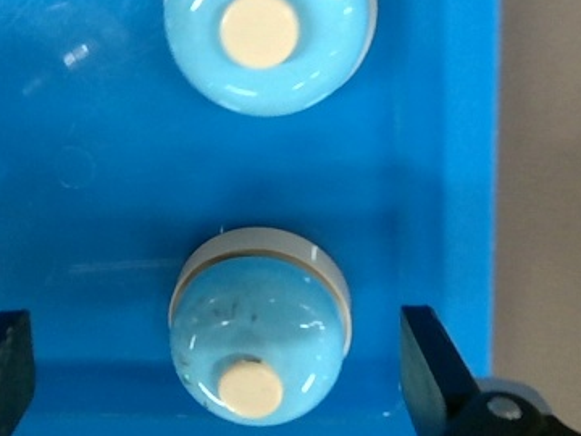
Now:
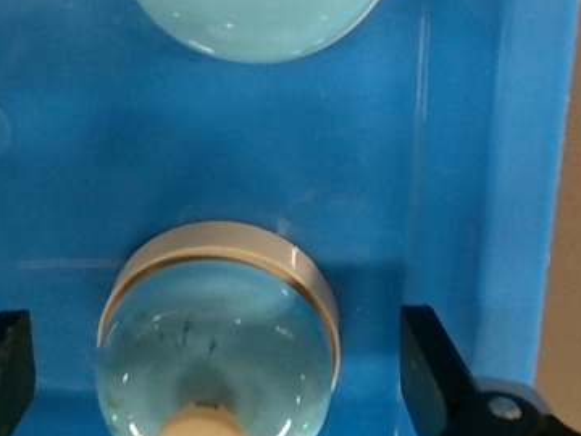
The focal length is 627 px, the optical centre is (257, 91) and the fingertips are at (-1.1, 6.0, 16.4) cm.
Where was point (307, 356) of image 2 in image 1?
[324, 324]
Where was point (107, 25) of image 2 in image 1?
[164, 87]
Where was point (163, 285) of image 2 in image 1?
[215, 276]
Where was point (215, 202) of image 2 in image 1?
[250, 212]
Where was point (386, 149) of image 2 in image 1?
[375, 166]
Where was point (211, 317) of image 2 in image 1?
[251, 297]
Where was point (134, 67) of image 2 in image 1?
[186, 116]
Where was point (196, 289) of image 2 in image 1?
[239, 278]
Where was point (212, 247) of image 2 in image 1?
[249, 247]
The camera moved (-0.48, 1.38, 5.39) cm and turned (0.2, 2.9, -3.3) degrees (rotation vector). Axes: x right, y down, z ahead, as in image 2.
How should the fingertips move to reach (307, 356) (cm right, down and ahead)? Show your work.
Match in image 1: (324, 324)
Lens distortion: small
With the camera's turn undone = (324, 324) rotated by (-0.2, -2.9, 3.3) degrees = (279, 328)
Disparity in x = 279 - 307 = -28 px
Pixels from centre = 279 - 257 = 22 px
Depth = (focal length * move right - pixels from centre * move ahead) / disparity = (627 * (-0.48) - 22 * 5.39) / (-28) = (-300.96 - 118.58) / (-28) = -419.54 / (-28) = 15.0 cm
Right of the camera = (x - centre x) * depth / focal length = (307 - 257) * 15.0 / 627 = 1.2 cm
Down from the camera = (y - centre y) * depth / focal length = (356 - 91) * 15.0 / 627 = 6.3 cm
From the fingertips = (right, down, depth) - fingertips = (1.2, 6.3, 15.0) - (-1.1, 6.0, 16.4) = (2.3, 0.3, -1.4) cm
Between the fingers? maybe
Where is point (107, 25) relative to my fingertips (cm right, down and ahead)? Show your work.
Match in image 1: (164, 87)
Lens distortion: small
With the camera's turn undone = (164, 87) rotated by (-0.2, -2.9, 3.3) degrees = (132, 83)
Disparity in y = 83 - 25 = 58 px
Pixels from centre = 83 - 91 = -8 px
Depth = (focal length * move down - pixels from centre * move ahead) / disparity = (627 * 1.38 - (-8) * 5.39) / 58 = (865.26 - (-43.12)) / 58 = 908.38 / 58 = 15.7 cm
Right of the camera = (x - centre x) * depth / focal length = (107 - 257) * 15.7 / 627 = -3.8 cm
Down from the camera = (y - centre y) * depth / focal length = (25 - 91) * 15.7 / 627 = -1.7 cm
From the fingertips = (right, down, depth) - fingertips = (-3.8, -1.7, 15.7) - (-1.1, 6.0, 16.4) = (-2.7, -7.7, -0.7) cm
Between the fingers? no
